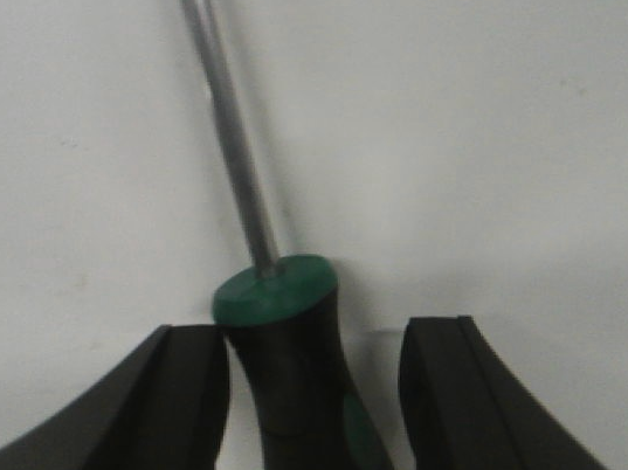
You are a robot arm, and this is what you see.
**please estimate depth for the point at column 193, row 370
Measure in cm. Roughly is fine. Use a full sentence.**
The z-distance from the camera to the point at column 193, row 370 is 10 centimeters.

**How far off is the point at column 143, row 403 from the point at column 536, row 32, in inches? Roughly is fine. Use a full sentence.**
As the crow flies, the point at column 536, row 32 to the point at column 143, row 403 is 4 inches.

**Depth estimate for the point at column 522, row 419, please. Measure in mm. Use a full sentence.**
The distance from the camera to the point at column 522, row 419 is 81 millimeters.

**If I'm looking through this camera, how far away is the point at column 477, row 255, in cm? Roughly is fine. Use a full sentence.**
The estimated depth of the point at column 477, row 255 from the camera is 13 centimeters.

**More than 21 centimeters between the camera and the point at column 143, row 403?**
no

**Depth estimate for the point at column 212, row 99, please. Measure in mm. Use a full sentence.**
From where the picture was taken, the point at column 212, row 99 is about 112 millimeters away.

